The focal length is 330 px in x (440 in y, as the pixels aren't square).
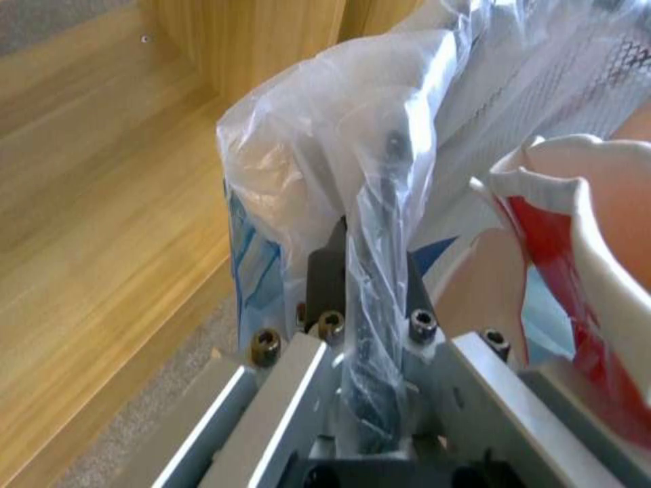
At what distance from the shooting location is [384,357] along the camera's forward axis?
9.5cm

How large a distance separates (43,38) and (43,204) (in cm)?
21.5

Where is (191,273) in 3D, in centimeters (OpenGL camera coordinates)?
(-15.6, -2.5, -39.0)

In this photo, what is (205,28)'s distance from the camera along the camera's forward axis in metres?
0.49

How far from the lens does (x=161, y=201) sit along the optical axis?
41.3cm

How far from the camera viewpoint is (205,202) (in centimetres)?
43.1

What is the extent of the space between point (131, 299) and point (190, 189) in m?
0.13

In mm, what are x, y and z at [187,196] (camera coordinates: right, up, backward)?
(-176, 47, -426)

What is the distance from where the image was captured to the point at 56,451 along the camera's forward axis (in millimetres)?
309

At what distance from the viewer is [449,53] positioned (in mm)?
132

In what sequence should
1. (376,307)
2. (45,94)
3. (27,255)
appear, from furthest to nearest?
(45,94)
(27,255)
(376,307)

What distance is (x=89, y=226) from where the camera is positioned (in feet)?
1.23

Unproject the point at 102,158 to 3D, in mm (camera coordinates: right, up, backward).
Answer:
(-280, 83, -415)

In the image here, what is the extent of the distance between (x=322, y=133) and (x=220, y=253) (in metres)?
0.31

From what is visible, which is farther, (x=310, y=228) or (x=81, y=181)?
(x=81, y=181)

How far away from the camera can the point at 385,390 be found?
94 mm

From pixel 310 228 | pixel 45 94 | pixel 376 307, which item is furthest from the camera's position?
pixel 45 94

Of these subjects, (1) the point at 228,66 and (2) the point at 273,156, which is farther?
(1) the point at 228,66

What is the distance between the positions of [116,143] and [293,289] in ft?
1.35

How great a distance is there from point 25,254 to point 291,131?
371 millimetres

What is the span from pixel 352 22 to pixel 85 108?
368 millimetres

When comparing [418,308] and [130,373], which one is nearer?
[418,308]

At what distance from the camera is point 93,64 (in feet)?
1.53
